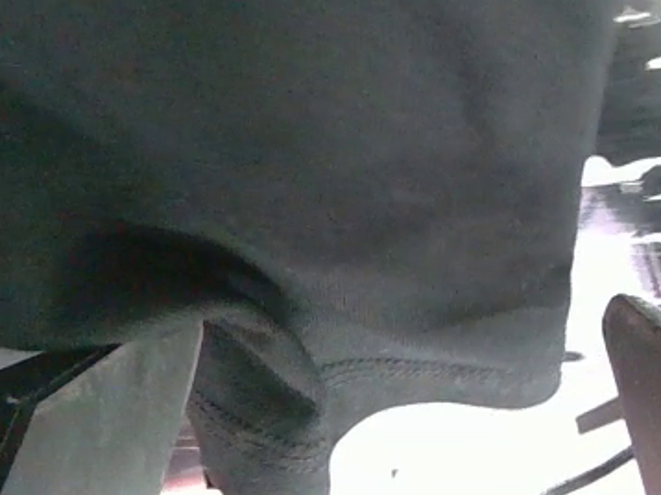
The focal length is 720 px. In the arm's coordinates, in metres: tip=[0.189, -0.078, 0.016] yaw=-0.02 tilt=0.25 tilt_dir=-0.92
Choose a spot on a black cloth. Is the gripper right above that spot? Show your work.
Black cloth: pixel (231, 47)
Where the gripper would land: (398, 298)
Gap right in the picture ≈ -0.019 m
Gap up in the picture ≈ 0.071 m
Picture right, in the arm's axes = (cos(yaw), sin(yaw)) = (cos(-0.02), sin(-0.02)) = (1.000, -0.020)
Picture up, in the arm's axes = (-sin(yaw), cos(yaw)) = (0.020, 1.000)
Move = gap right * picture right + gap up * picture up = -0.019 * (1.000, -0.020) + 0.071 * (0.020, 1.000) = (-0.018, 0.071) m
New position = tip + move = (0.189, -0.078) + (-0.018, 0.071) = (0.171, -0.007) m
Length of the move = sqrt((-0.018)^2 + 0.071^2) = 0.073 m
Lined up (within 0.02 m)? 0.073 >= 0.02, so no
